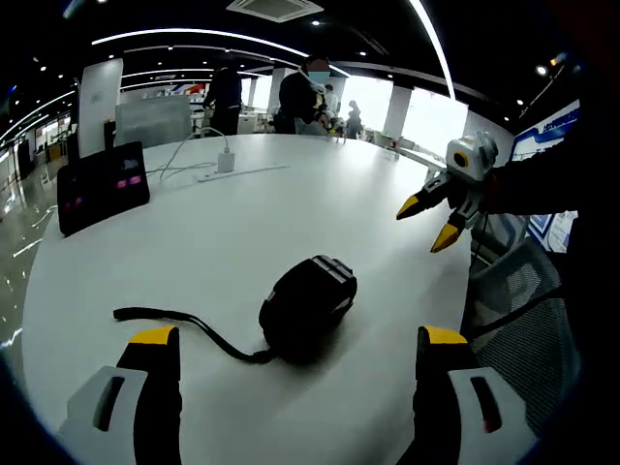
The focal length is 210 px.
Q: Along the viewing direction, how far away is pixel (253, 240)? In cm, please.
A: roughly 31 cm
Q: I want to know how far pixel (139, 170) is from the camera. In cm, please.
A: roughly 31 cm
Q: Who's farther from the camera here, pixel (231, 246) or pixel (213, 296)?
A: pixel (231, 246)
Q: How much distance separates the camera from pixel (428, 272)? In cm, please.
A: roughly 32 cm
